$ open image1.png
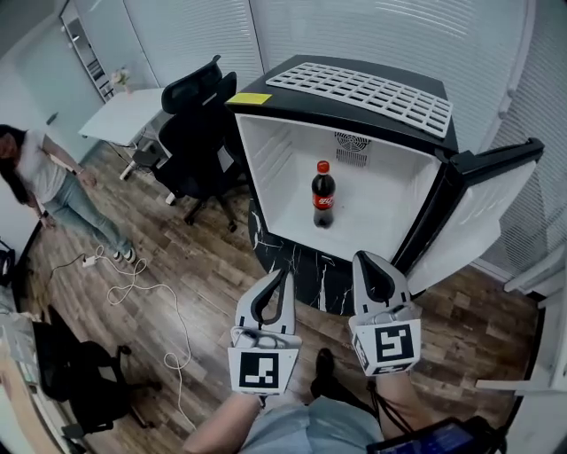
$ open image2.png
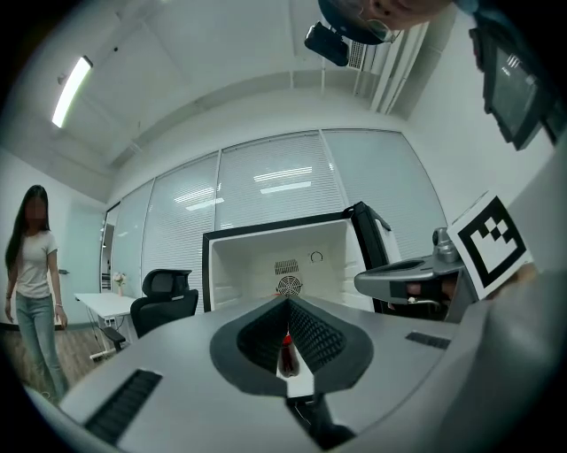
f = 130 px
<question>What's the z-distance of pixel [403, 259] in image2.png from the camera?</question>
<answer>806 mm</answer>
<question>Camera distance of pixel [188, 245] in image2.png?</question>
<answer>1028 mm</answer>
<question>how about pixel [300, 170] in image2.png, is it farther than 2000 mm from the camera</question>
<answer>no</answer>
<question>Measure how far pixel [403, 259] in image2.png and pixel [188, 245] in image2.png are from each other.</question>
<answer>1763 mm</answer>
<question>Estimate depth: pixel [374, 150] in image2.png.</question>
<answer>1036 mm</answer>
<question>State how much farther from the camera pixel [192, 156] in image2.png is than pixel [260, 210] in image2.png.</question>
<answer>236 mm</answer>
